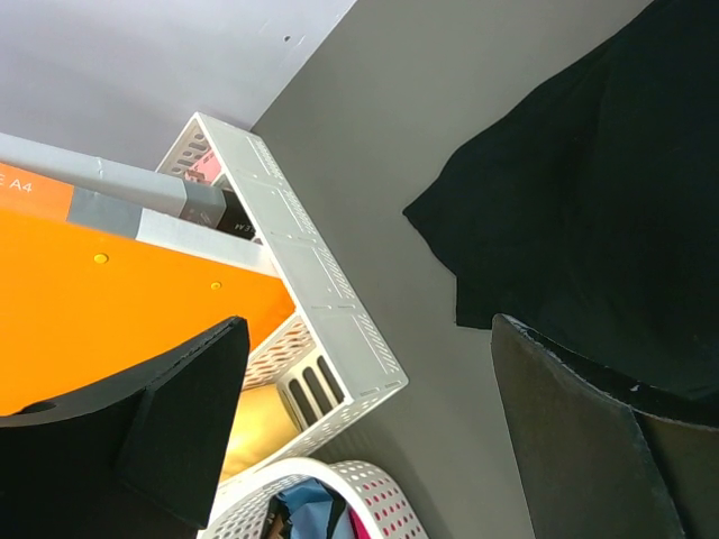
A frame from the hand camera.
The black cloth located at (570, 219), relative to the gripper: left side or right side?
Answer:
right
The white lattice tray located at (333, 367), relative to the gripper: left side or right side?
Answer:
left
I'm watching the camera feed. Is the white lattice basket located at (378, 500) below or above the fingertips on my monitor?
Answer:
Below
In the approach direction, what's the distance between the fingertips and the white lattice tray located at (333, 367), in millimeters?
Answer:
73
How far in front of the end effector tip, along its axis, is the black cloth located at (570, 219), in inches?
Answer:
6.3
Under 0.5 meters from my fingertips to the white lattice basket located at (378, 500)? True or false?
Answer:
True
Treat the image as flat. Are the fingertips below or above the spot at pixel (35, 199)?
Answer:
Below
